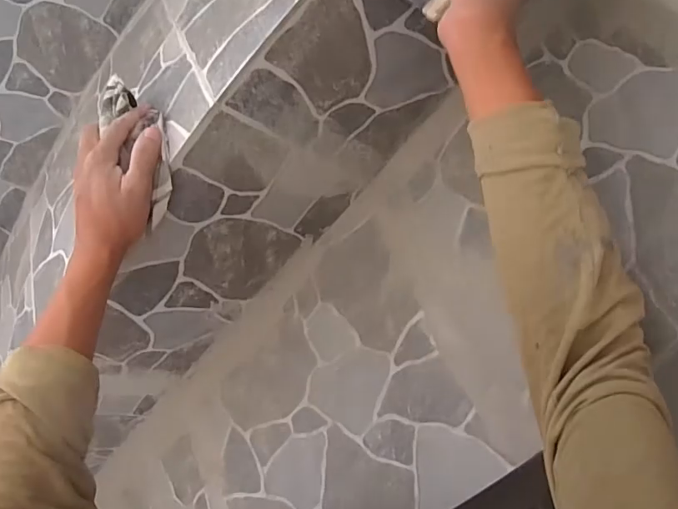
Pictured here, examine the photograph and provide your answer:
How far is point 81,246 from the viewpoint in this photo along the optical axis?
416mm

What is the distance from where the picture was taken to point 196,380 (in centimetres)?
69.5

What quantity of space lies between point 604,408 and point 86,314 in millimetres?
373

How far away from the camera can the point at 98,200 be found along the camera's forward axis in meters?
0.42

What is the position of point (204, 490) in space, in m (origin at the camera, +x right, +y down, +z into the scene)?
(-0.185, 0.328, 0.646)

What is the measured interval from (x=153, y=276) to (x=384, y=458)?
30.5 centimetres

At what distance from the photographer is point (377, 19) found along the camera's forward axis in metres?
0.42

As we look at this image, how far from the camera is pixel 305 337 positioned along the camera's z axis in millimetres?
590

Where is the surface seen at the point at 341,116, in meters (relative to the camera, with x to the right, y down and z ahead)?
(0.002, -0.135, 0.492)

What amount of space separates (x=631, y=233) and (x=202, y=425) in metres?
0.58

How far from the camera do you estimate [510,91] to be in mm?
330

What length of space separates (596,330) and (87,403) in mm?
362

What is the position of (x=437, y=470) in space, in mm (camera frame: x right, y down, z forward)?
(92, 203, 449)

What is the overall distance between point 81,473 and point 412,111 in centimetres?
46.1

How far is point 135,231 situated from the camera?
1.429 feet

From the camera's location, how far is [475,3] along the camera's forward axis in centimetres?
33.0

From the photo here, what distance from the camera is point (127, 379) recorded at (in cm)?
65.1

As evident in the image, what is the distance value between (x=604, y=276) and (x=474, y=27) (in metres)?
0.20
